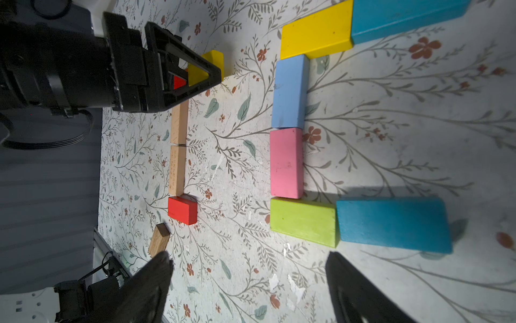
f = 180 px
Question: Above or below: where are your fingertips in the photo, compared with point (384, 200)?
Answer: The fingertips appear below point (384, 200) in the photo.

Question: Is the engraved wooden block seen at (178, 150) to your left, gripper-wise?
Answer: Yes

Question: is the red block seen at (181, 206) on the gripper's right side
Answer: No

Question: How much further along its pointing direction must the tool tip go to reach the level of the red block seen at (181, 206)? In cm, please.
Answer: 15.3 centimeters or so.

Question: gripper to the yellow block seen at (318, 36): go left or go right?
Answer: That's right.

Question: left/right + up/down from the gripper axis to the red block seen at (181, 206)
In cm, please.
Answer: It's 10.6 centimeters to the left and 9.7 centimeters down in the gripper's frame.

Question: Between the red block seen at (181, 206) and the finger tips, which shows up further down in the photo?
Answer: The finger tips are further down in the photo.

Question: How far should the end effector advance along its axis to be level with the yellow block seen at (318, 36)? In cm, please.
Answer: That'd be 11.9 centimeters.

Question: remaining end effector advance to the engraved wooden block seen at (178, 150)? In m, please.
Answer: 0.198 meters.

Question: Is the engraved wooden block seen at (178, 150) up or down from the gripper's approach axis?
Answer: Move the gripper down.

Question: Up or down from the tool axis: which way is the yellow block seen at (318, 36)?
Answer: It's up.

